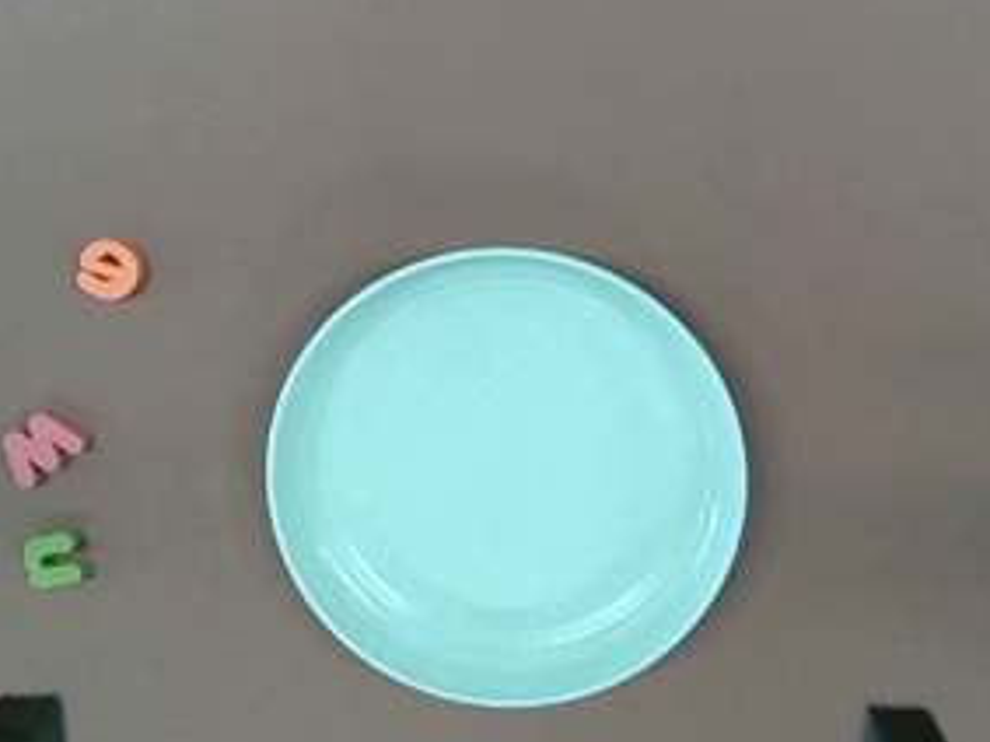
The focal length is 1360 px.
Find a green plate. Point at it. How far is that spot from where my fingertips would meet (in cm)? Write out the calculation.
Where the fingertips would meet: at (475, 736), depth ≈ 16.4 cm
Green plate: at (505, 477), depth ≈ 57.7 cm
Ahead = object depth − fingertip depth = 57.7 − 16.4 = 41.3 cm
Right of the fingertips ≈ -1.4 cm
Down from the fingertips ≈ 4.0 cm
Total distance = √(ahead² + right² + down²) = √(41.3² + (-1.4)² + 4.0²) = 41.5 cm
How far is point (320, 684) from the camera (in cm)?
60.3
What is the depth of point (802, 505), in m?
0.577
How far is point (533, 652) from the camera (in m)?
0.584
